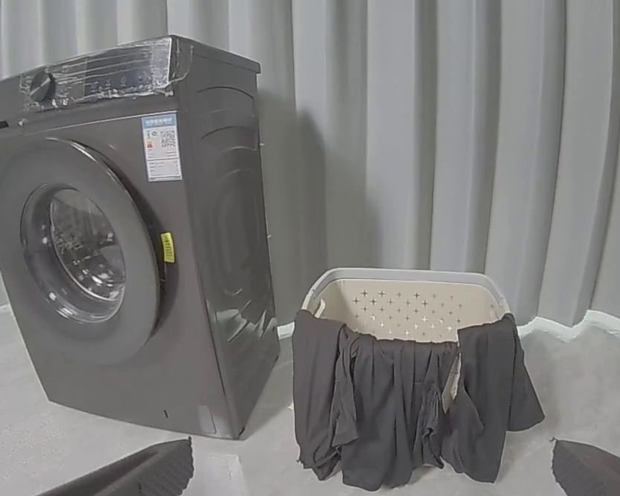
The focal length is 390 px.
closest between pixel column 57, row 318 and pixel column 421, row 412: Pixel column 421, row 412
farther target (pixel column 278, row 19, pixel column 187, row 48): Pixel column 278, row 19
closer: pixel column 597, row 374 or pixel column 98, row 168: Pixel column 98, row 168
